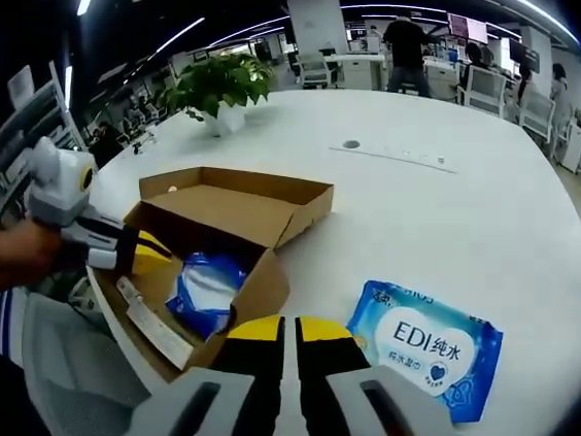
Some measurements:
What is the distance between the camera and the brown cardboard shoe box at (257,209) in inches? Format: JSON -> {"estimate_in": 12.0}
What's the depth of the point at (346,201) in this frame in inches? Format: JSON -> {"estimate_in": 13.6}
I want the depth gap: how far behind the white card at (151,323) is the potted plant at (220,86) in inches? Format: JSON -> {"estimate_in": 14.7}
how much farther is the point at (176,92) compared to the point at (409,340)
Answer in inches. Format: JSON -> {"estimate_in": 16.2}
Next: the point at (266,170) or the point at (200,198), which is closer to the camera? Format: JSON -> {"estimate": "point at (200,198)"}
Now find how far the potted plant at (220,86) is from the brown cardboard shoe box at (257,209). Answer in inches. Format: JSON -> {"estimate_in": 19.5}
